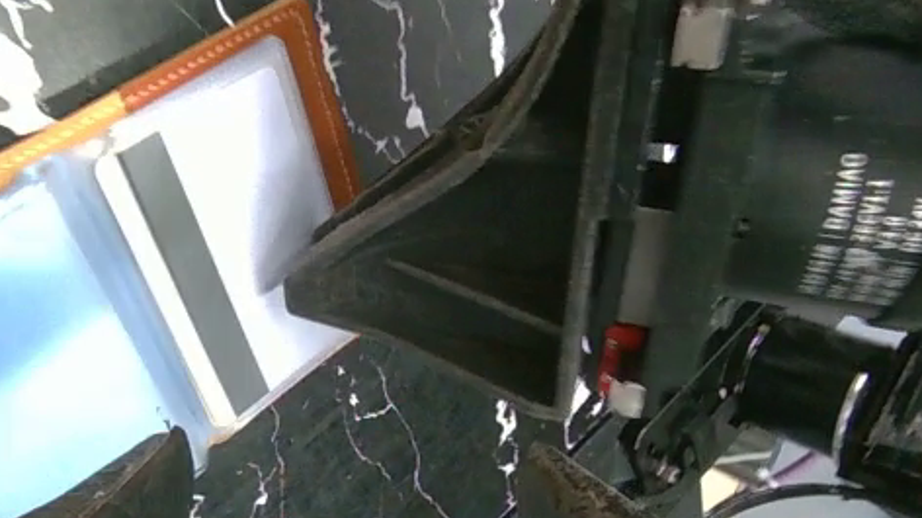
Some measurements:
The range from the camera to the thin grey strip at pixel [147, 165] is 202 millimeters.
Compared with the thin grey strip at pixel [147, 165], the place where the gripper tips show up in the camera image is lower.
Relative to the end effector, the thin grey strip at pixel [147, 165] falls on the left.
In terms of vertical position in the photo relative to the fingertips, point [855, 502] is further down.
